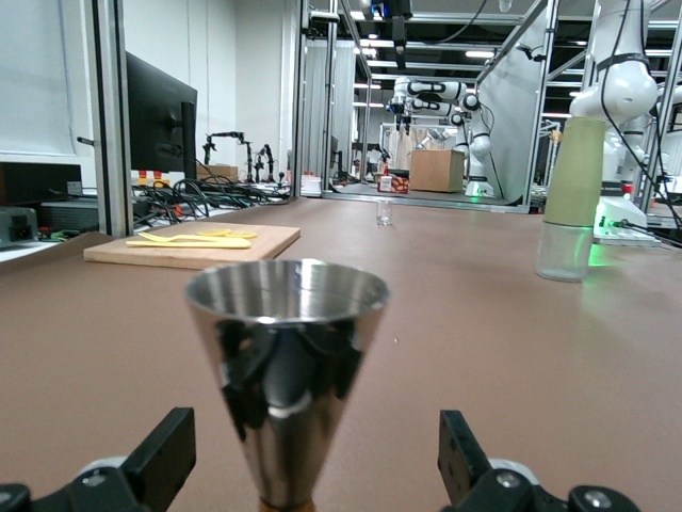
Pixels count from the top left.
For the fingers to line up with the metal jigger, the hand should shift 0.4 cm left.
